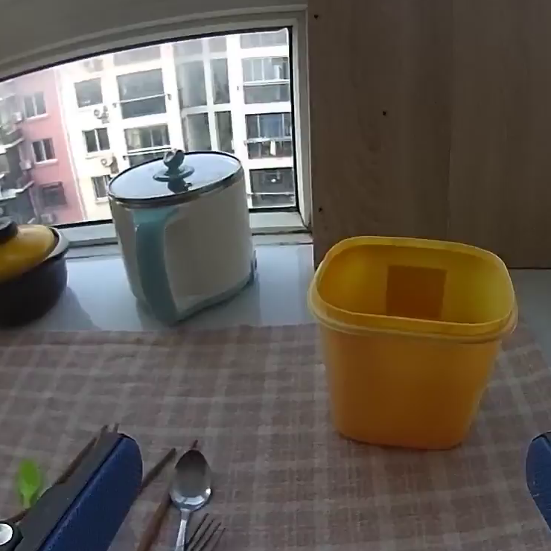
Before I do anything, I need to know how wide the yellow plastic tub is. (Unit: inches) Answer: 4.7 inches
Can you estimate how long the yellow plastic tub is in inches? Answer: 6.7 inches
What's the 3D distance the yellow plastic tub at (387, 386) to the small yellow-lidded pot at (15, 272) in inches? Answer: 18.6 inches
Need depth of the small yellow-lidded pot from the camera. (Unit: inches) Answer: 18.5 inches
